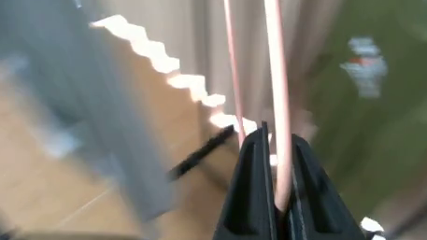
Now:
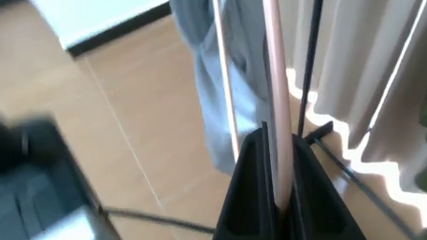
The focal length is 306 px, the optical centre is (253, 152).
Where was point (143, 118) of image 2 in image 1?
[38, 133]
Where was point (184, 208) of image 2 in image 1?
[91, 222]
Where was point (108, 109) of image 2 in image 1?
out of view
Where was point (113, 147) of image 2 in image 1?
[1, 167]
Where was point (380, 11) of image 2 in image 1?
[258, 14]
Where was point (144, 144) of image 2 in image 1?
[40, 160]
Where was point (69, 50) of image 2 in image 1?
out of view
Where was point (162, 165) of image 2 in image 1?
[63, 181]
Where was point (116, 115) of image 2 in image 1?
[3, 132]
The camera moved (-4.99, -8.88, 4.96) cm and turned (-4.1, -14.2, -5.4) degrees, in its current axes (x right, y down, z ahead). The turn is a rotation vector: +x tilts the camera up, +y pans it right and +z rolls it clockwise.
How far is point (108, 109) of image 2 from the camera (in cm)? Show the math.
Match in image 1: out of view, so can't triangulate
Depth ≈ 145.6 cm
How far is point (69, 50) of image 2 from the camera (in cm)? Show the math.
Match in image 1: out of view, so can't triangulate
Depth ≈ 165.4 cm
